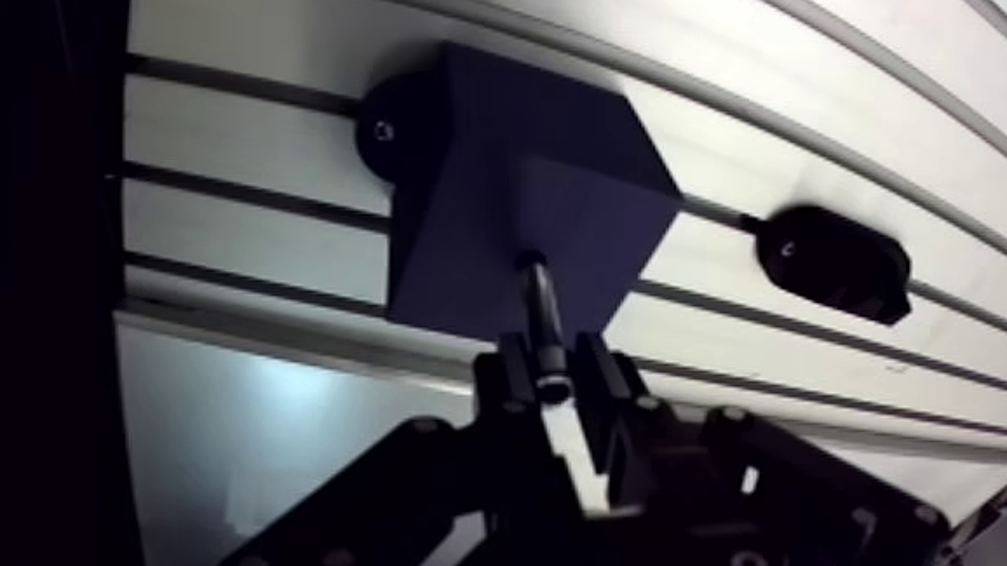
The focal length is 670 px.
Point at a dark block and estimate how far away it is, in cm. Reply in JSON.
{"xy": [520, 161], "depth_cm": 18.3}
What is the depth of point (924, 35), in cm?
21.3
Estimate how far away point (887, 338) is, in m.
0.34
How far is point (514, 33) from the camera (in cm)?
22.9
